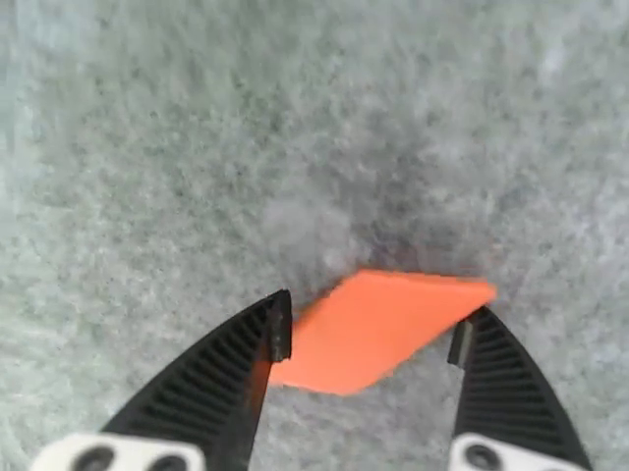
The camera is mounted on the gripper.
Q: Quick one: the surface at column 311, row 199 or the surface at column 260, row 450, which is farther out from the camera?
A: the surface at column 260, row 450
Q: Could you check which is nearer to the camera, the surface at column 17, row 382 or the surface at column 255, row 152?
A: the surface at column 255, row 152
Q: What's the depth to the surface at column 353, row 335?
A: 4.8 inches
Q: How far away does the orange parallelogram seen at column 394, row 319 sit from the point where this was shot?
A: 4.7 inches
Q: Check whether the distance from the camera to the surface at column 592, row 198 exceeds 7.2 inches. True or false?
A: false
